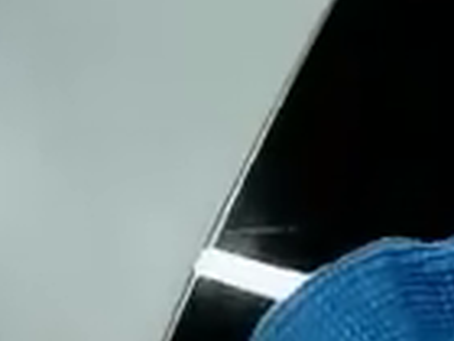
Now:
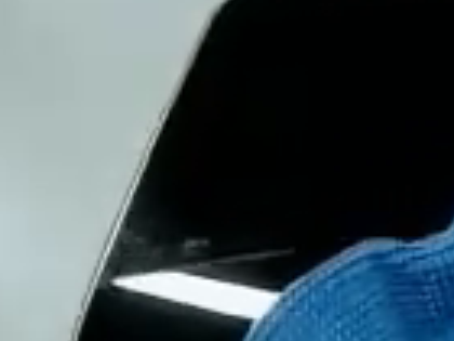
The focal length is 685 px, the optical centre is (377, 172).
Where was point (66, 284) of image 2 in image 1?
[121, 273]
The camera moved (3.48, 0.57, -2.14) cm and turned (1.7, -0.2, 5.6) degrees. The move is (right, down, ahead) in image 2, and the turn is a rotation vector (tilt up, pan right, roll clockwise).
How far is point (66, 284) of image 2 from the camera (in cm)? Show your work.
Same point in image 1: (121, 273)
Lens distortion: too large to triangulate
Depth ~ 22.3 cm
